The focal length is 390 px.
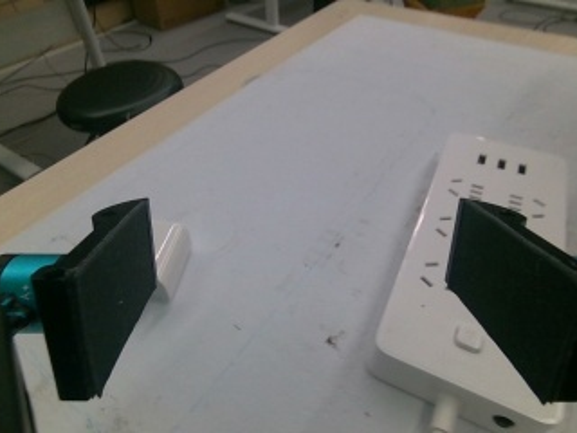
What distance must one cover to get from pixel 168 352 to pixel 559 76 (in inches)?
19.91

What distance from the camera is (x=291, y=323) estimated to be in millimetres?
243

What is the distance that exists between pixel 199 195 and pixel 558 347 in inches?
11.22

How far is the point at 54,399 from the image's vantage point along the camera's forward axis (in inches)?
8.28

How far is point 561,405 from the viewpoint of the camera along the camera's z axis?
0.184 meters

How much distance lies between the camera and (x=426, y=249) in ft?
0.807

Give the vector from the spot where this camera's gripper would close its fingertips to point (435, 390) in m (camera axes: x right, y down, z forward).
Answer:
(0.070, 0.080, 0.085)

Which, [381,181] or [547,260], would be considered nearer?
[547,260]

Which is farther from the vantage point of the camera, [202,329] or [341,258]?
[341,258]

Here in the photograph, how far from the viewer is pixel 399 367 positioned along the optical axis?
0.201m

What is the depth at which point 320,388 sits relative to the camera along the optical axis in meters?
0.216

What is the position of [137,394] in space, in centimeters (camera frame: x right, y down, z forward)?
(-8.4, 9.9, 21.3)

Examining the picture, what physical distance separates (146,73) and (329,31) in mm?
603

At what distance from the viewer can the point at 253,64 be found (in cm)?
52.8

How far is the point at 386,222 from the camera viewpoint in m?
0.303

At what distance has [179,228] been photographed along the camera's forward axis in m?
0.265

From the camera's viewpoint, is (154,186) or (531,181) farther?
(154,186)

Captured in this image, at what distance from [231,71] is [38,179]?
0.902ft

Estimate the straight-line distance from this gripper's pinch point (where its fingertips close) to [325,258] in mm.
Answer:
168

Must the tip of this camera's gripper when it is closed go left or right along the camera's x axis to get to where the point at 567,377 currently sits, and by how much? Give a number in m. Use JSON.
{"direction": "right", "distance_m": 0.047}

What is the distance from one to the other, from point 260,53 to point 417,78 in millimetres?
222

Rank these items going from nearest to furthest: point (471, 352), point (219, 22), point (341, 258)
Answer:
1. point (471, 352)
2. point (341, 258)
3. point (219, 22)

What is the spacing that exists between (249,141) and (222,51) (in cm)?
194.6

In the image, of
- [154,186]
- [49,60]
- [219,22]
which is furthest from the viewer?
[219,22]

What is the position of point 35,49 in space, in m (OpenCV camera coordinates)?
(-1.020, -0.671, 1.508)

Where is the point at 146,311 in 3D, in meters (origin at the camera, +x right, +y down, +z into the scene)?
(-0.092, 0.062, 0.250)

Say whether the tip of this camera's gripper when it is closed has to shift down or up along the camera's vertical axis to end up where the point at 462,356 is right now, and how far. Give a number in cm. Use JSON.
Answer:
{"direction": "down", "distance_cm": 6.2}
